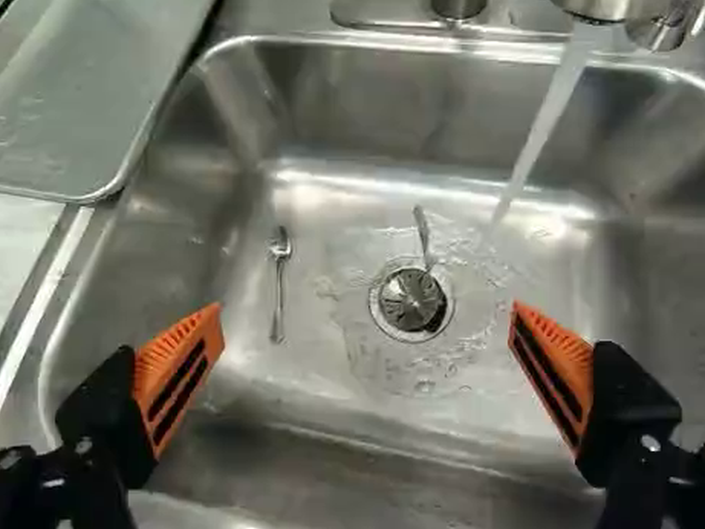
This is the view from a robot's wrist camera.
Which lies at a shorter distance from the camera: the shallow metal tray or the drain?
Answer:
shallow metal tray
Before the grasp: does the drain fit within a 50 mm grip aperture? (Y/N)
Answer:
N
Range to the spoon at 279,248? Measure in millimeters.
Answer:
504
